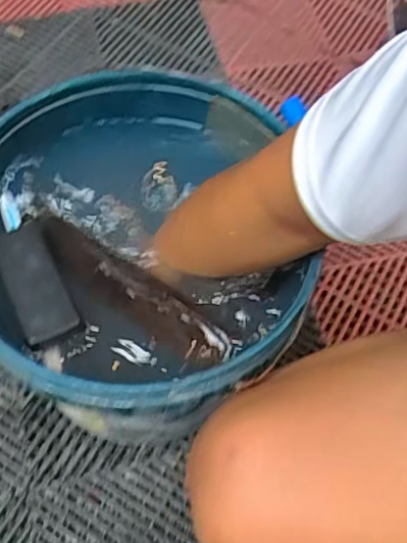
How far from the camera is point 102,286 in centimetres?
49.0

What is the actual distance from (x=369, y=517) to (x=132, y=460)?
0.406 metres

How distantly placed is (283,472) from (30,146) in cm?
37.4

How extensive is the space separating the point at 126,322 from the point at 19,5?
862 millimetres

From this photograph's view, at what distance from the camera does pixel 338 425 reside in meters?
0.361

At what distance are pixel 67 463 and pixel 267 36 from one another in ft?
2.610

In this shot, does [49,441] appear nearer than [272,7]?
Yes

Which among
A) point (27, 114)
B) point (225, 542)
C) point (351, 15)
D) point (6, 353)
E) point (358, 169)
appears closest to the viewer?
point (358, 169)

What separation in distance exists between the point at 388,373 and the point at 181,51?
819 mm

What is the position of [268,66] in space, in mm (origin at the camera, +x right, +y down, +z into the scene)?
(114, -363, 1024)

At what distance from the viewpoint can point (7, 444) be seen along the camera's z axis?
0.697 meters

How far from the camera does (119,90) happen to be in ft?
1.816

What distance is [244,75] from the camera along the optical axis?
40.06 inches

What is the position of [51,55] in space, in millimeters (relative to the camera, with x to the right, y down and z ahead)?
(-272, -386, 1026)

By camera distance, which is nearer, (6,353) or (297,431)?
(297,431)

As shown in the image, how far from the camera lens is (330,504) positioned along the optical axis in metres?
0.347

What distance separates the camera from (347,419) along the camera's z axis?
363 millimetres

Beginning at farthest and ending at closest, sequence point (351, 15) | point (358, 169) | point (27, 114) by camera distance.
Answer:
1. point (351, 15)
2. point (27, 114)
3. point (358, 169)

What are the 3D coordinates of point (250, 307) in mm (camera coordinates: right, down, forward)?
(38, 29, 477)

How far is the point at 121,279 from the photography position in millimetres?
498

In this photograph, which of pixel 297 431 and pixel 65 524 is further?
pixel 65 524

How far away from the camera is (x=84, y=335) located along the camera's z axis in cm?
47.2

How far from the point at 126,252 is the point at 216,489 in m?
0.235
